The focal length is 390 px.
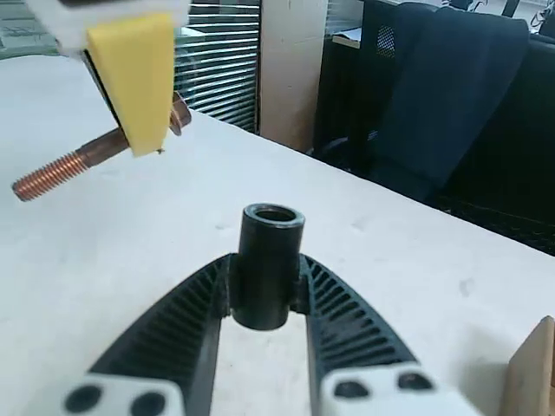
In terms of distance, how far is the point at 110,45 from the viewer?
4.00 inches

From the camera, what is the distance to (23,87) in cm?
56.6

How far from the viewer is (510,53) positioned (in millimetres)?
425

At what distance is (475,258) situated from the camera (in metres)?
0.394

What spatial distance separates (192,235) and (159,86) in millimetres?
232

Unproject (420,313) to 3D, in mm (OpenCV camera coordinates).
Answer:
(109, 84, 315)

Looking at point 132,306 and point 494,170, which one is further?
point 494,170

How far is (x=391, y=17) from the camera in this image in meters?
0.520

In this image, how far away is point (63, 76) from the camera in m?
0.632

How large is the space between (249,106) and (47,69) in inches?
30.76

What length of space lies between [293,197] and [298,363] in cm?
21.0

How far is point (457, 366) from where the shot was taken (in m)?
0.277

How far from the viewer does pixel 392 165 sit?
21.05 inches

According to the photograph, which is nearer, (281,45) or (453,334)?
(453,334)

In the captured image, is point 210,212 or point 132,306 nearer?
point 132,306

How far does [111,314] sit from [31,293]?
5.5 centimetres

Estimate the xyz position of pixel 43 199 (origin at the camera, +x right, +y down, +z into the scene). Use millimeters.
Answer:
(-209, -7, 341)

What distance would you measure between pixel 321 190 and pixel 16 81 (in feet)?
1.596

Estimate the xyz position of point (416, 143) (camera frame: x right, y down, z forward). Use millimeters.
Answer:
(169, -83, 502)

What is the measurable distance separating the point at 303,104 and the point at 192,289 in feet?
5.216

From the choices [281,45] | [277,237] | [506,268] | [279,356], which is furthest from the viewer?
[281,45]

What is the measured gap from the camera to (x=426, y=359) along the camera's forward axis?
0.277 m

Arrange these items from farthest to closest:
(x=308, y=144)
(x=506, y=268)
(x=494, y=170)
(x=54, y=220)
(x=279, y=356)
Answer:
(x=308, y=144)
(x=494, y=170)
(x=506, y=268)
(x=54, y=220)
(x=279, y=356)
